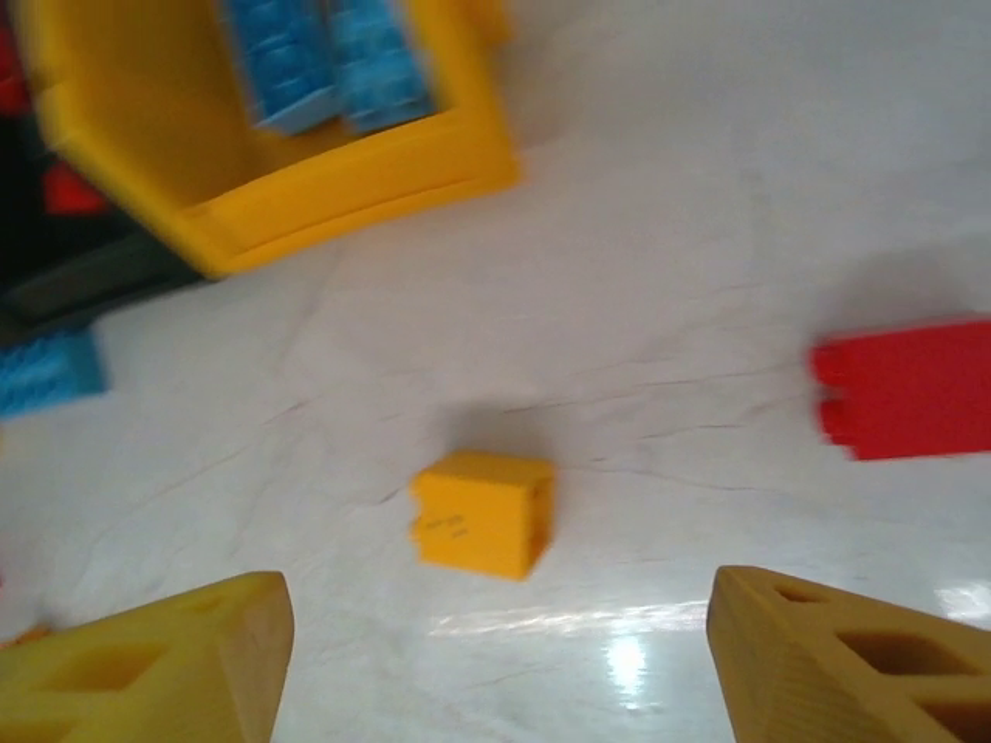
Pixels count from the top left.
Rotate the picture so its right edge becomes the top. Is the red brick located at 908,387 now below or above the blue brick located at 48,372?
above
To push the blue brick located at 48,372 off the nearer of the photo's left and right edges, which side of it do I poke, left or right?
right
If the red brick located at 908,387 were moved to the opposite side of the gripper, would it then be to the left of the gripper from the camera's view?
yes
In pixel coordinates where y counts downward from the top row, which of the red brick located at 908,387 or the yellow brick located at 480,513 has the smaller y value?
the red brick
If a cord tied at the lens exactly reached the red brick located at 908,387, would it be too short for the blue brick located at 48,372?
yes
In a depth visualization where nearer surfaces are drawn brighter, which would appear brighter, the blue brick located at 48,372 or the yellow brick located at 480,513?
the yellow brick
